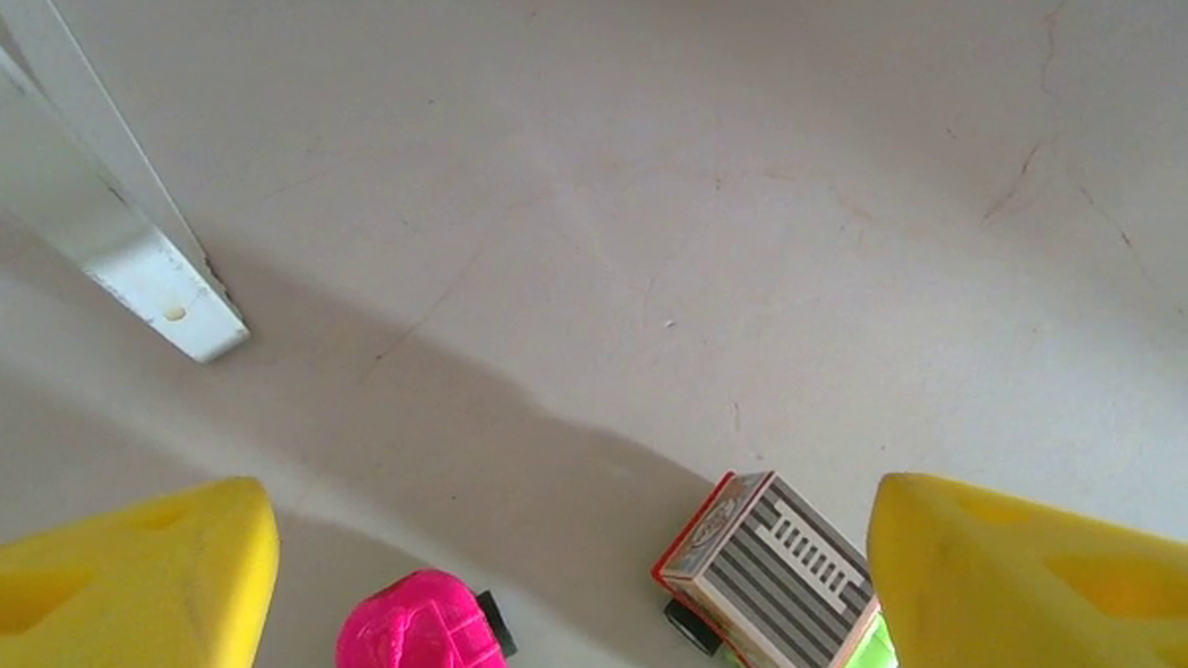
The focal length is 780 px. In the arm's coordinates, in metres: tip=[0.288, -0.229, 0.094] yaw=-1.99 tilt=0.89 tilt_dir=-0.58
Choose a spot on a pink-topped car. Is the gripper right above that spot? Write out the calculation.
Pink-topped car: at (428, 641)
Going straight down, the gripper lands at: (503, 542)
Offset right in the picture ~ -0.016 m
Offset up in the picture ~ -0.017 m
Picture right, in the arm's axes = (cos(yaw), sin(yaw)) = (cos(-1.99), sin(-1.99)) = (-0.407, -0.913)
Picture up, in the arm's axes = (-sin(yaw), cos(yaw)) = (0.913, -0.407)
Move = offset right * picture right + offset up * picture up = -0.016 * (-0.407, -0.913) + (-0.017) * (0.913, -0.407) = (-0.009, 0.022) m
New position = tip + move = (0.288, -0.229) + (-0.009, 0.022) = (0.279, -0.207) m
Length of the move = sqrt((-0.009)**2 + 0.022**2) = 0.024 m
Lined up (within 0.02 m)? 0.024 >= 0.02, so no
